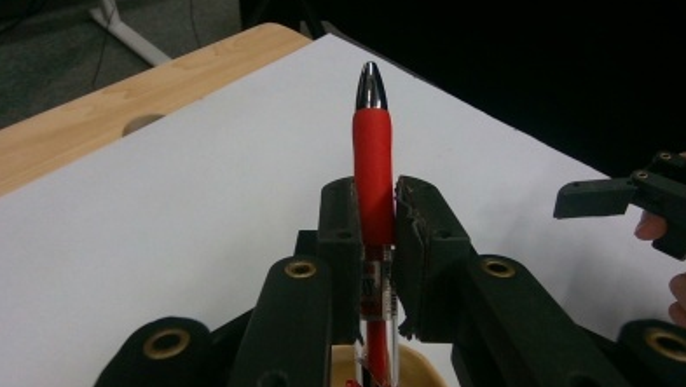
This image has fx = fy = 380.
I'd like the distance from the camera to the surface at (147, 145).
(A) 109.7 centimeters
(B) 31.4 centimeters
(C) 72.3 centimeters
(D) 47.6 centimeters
B
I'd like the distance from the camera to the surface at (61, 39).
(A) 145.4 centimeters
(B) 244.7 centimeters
A
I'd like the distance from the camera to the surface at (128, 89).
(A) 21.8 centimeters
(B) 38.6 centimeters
B
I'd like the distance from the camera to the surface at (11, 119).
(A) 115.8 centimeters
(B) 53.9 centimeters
A
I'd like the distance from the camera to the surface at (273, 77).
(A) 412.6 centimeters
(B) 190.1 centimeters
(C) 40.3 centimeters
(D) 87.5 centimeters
C
